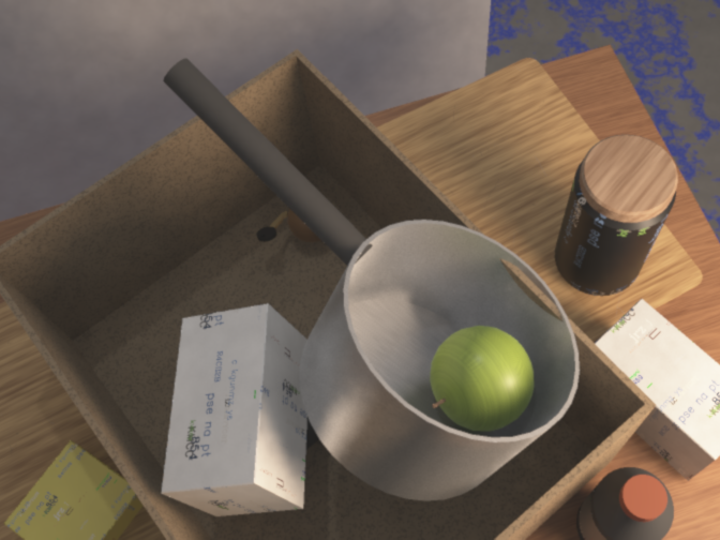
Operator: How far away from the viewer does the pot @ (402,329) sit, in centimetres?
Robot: 65.0 centimetres
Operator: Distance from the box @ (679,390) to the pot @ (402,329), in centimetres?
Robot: 22.2 centimetres
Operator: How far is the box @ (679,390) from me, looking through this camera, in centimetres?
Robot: 65.6 centimetres
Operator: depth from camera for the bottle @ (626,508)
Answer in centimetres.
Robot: 58.0 centimetres
